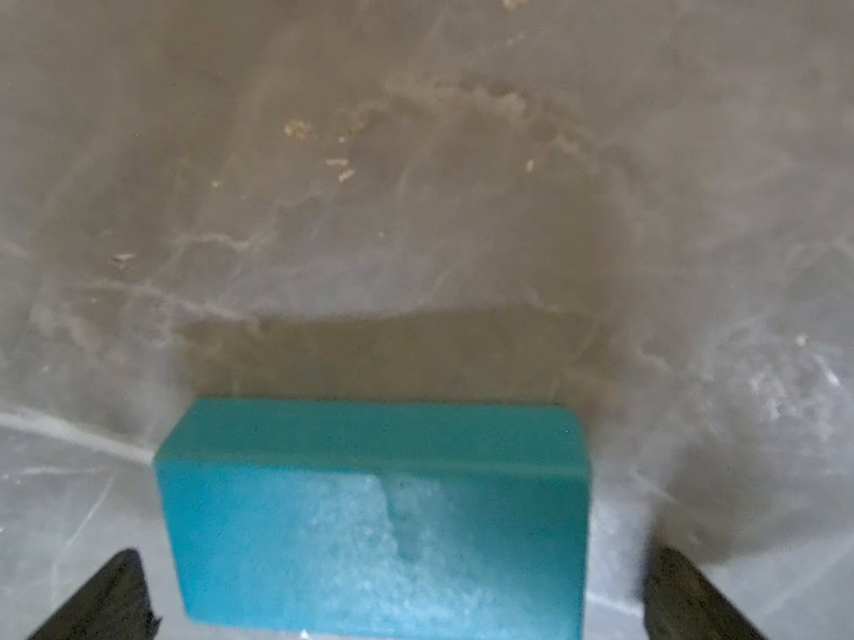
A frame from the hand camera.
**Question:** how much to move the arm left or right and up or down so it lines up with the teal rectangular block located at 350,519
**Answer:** 0.003 m left / 0.022 m up.

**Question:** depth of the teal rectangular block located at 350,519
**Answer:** Approximately 0.079 m.

